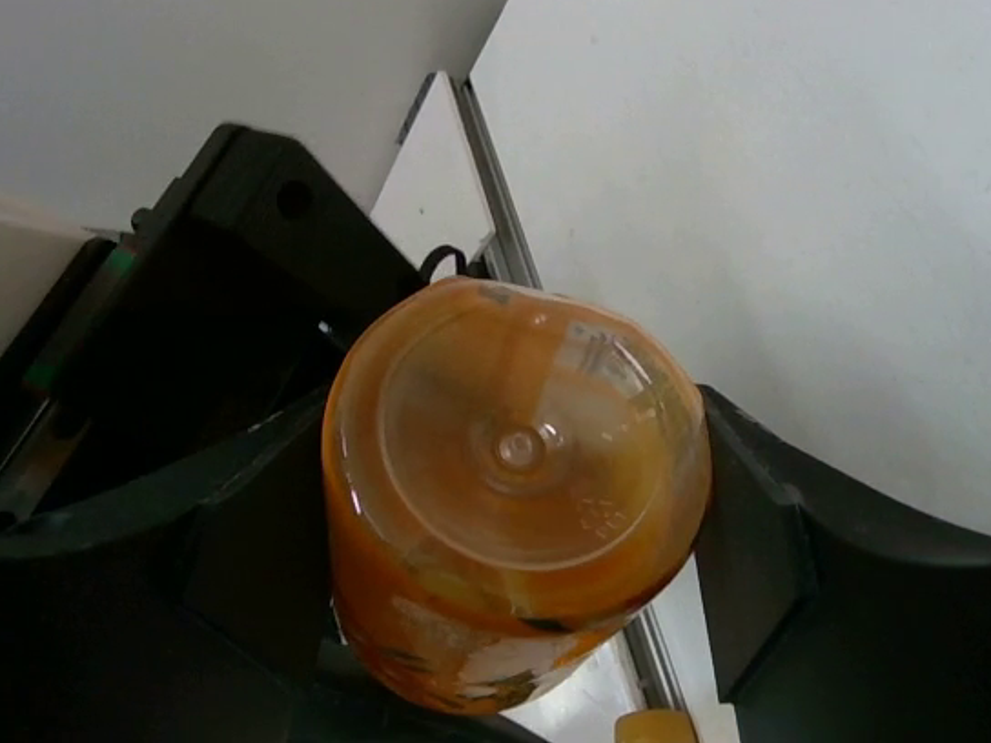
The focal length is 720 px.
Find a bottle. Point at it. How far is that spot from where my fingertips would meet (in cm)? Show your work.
Where the fingertips would meet: at (524, 398), depth ~ 14.9 cm
Bottle: at (520, 461), depth ~ 12.9 cm
Ahead = object depth - fingertip depth = 12.9 - 14.9 = -2.0 cm
Right of the fingertips ~ 0.0 cm
Down from the fingertips ~ 0.9 cm
Total distance = sqrt(ahead**2 + right**2 + down**2) = sqrt((-2.0)**2 + 0.0**2 + 0.9**2) = 2.2 cm
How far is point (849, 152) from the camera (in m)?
0.301
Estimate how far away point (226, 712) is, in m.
0.085
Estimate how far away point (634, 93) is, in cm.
42.3
